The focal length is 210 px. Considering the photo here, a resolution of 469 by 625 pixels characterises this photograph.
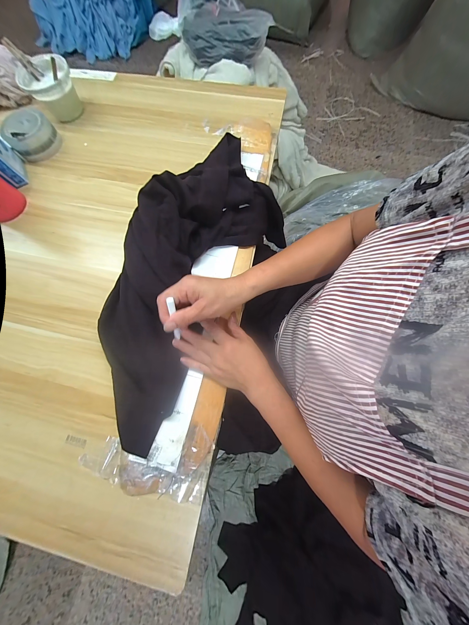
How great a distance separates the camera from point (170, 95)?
52.1cm

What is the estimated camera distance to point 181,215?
0.35 meters

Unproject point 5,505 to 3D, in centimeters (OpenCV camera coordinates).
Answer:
(-34.0, 28.8, 30.9)

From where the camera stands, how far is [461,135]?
1260mm

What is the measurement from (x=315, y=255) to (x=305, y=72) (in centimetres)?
200.9

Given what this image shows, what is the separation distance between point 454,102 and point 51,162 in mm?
2070

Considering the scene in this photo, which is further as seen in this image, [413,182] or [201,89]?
[201,89]

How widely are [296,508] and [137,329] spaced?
0.97 meters

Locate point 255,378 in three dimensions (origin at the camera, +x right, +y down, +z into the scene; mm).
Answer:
(32, 100, 315)

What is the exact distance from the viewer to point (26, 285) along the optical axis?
40.6cm

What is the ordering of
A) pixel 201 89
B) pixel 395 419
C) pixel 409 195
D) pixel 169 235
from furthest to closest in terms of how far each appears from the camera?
pixel 201 89 → pixel 169 235 → pixel 409 195 → pixel 395 419

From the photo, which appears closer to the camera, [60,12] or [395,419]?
[395,419]

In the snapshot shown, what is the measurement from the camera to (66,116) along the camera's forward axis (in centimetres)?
50.2

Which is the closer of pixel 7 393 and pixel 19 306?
pixel 7 393

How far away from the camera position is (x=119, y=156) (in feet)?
1.56

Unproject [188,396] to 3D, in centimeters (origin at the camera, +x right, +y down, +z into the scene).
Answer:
(-7.5, 13.7, 33.9)

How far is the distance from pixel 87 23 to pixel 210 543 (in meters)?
3.00

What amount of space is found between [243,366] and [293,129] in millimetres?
1205

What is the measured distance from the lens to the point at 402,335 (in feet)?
0.60

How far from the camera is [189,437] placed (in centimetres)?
32.5

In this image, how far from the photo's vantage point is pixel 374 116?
139.4 cm

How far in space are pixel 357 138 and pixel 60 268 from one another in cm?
180.2

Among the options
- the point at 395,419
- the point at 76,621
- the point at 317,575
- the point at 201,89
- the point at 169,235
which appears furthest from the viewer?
the point at 76,621
